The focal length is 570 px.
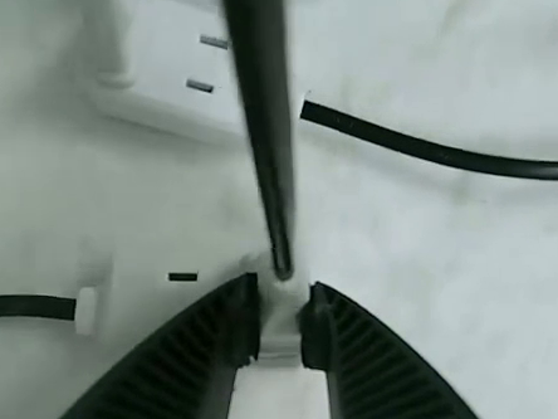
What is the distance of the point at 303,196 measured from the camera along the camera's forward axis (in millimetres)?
157

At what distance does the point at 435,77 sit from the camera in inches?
6.41

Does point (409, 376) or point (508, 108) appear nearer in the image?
point (409, 376)

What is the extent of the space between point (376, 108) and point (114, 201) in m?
0.077

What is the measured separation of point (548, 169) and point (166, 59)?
10.6 centimetres

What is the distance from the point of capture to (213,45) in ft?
0.498

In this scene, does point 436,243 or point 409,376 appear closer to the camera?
point 409,376

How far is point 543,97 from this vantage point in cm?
16.2

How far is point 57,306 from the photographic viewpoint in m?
0.150

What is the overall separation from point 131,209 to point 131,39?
4.4cm

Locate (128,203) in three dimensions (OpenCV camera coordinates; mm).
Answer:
(-40, -2, 155)

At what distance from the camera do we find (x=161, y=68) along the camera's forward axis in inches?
5.86

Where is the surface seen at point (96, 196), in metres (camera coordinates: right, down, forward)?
(-0.049, -0.003, 0.155)

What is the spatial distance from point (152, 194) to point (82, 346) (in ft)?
0.142

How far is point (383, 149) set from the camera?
0.159 m

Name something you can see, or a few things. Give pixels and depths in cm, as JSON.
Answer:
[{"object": "white outlet socket", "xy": [161, 69], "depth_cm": 14.9}, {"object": "white two-prong plug", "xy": [275, 326], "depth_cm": 13.3}]

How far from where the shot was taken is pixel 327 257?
0.154m
